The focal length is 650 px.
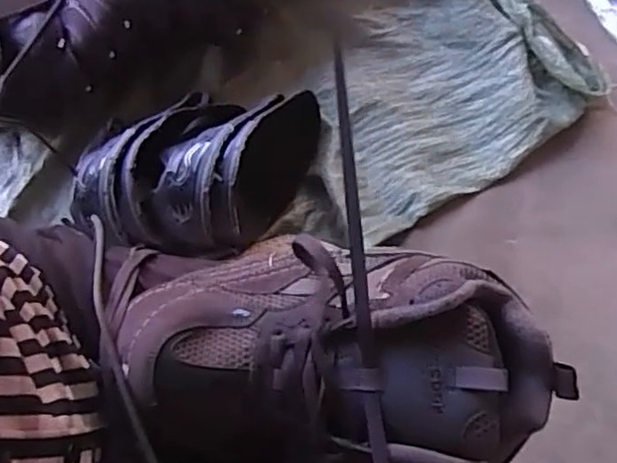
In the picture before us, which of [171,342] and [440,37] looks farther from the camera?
[440,37]

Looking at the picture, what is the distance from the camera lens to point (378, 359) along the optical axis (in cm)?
34.9

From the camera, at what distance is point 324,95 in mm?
899

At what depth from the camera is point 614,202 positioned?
0.873 meters

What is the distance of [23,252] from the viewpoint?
41.1cm

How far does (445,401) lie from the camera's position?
13.42 inches

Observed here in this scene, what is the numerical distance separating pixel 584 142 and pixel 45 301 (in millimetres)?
752

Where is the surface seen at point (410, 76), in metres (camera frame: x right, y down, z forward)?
(0.144, -0.221, 0.920)

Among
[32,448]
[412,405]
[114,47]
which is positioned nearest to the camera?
[32,448]

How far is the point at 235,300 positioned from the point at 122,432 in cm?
10.4

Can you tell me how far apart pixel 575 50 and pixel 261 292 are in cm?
71.9

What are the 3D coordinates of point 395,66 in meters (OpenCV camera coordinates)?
(0.124, -0.236, 0.924)

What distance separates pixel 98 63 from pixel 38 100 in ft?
0.292

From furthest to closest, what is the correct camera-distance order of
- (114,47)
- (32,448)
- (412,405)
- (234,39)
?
(234,39) → (114,47) → (412,405) → (32,448)

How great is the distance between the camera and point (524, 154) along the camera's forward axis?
34.43 inches

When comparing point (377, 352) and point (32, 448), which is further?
point (377, 352)

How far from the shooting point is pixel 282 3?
0.913 meters

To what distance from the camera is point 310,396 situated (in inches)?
13.85

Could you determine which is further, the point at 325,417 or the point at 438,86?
the point at 438,86

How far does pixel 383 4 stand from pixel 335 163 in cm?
28.6

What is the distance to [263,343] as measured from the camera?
1.188 feet

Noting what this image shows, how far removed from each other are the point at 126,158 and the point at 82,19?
0.190 m

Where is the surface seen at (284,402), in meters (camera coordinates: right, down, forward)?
(-0.013, 0.091, 0.354)
